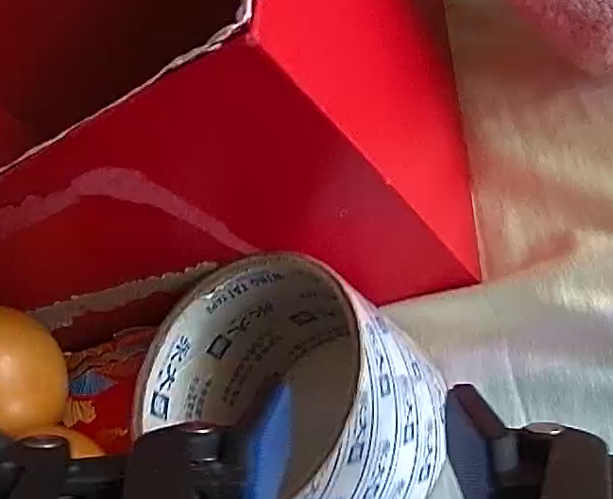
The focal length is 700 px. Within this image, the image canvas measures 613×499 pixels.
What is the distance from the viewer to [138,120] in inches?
6.55

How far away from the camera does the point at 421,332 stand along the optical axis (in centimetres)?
23.5

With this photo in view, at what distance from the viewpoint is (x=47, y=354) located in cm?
24.1

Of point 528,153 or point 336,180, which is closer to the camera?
point 336,180

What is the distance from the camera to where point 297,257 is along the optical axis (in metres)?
0.20

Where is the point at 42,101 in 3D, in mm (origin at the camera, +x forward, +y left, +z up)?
(431, 173, 94)

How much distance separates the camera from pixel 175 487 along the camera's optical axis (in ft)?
0.26

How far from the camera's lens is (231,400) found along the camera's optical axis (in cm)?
21.9

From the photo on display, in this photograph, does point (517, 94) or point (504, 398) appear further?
point (517, 94)

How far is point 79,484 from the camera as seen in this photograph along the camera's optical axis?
0.09m

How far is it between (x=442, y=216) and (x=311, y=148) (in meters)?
0.06

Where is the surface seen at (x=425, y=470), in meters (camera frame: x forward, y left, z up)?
(0.201, -0.034, -0.066)

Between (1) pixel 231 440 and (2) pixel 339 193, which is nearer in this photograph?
(1) pixel 231 440

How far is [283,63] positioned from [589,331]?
0.12 metres

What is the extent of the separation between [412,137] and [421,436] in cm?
9.1

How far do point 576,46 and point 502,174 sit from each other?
0.06 m

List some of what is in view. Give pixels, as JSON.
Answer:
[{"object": "tape roll", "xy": [312, 415]}]

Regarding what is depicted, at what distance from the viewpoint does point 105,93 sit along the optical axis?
0.42 metres
